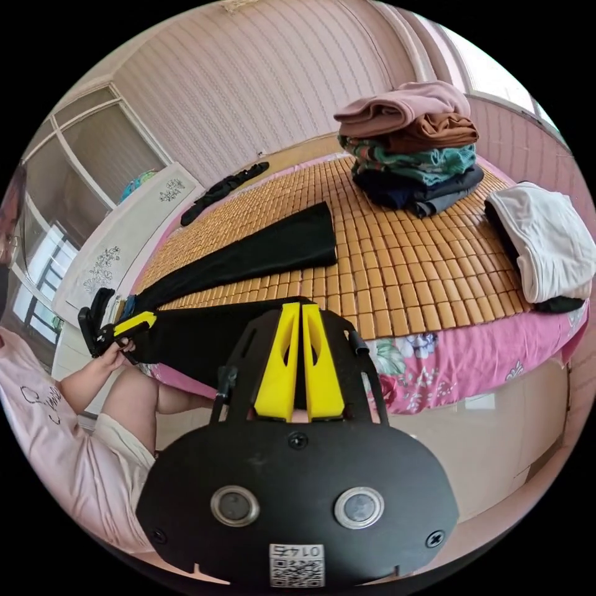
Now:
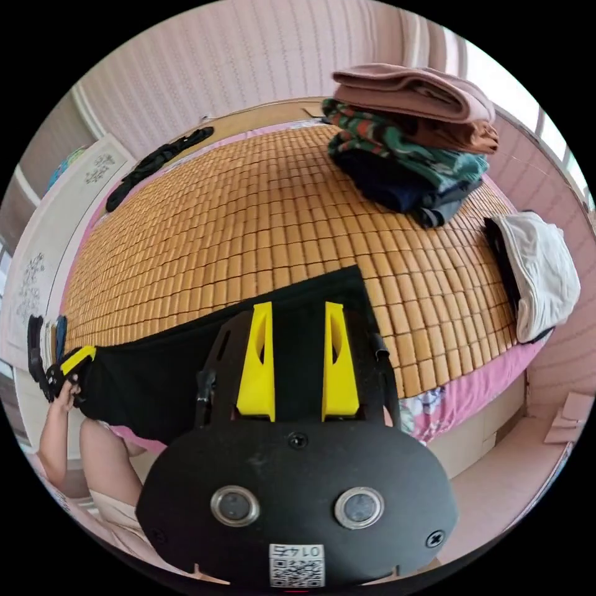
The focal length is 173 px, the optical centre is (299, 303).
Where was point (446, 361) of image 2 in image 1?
[436, 311]
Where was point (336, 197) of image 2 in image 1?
[352, 206]
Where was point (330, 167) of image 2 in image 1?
[352, 187]
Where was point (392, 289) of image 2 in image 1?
[384, 258]
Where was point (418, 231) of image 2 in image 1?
[414, 220]
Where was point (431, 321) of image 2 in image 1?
[419, 279]
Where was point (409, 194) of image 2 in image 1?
[402, 193]
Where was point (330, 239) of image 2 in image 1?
[343, 232]
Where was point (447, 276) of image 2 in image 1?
[438, 248]
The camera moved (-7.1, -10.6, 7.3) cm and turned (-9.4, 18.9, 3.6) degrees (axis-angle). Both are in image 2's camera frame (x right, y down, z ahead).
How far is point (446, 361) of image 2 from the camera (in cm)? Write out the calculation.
Match in image 1: (436, 311)
Lens distortion: too large to triangulate
Depth by eye ≈ 16.1 cm
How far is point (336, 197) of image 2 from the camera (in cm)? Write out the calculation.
Match in image 1: (352, 206)
Lens distortion: too large to triangulate
Depth by eye ≈ 26.3 cm
